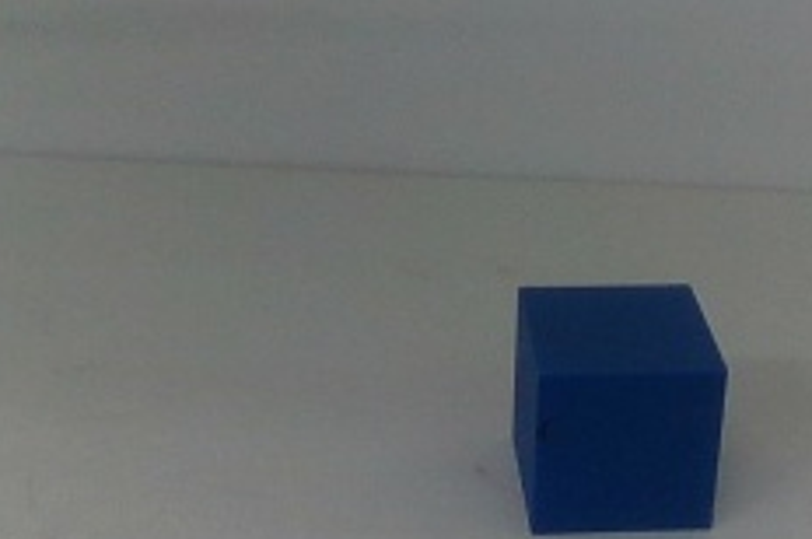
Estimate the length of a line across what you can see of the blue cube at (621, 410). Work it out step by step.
Real size ~ 6.7 cm
Endpoints: (618, 289), (624, 531)
Size in pixels = sqrt((624 - 618)**2 + (531 - 289)**2) = 242 px
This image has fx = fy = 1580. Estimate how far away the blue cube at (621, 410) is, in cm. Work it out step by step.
Depth = focal length * real size / size in pixels = 1580 * 6.7 / 242 = 43.7 cm
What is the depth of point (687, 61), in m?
0.642
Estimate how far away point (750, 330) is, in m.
0.546
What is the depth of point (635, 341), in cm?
42.4
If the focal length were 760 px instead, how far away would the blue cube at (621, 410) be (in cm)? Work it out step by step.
Depth = focal length * real size / size in pixels = 760 * 6.7 / 242 = 21.0 cm
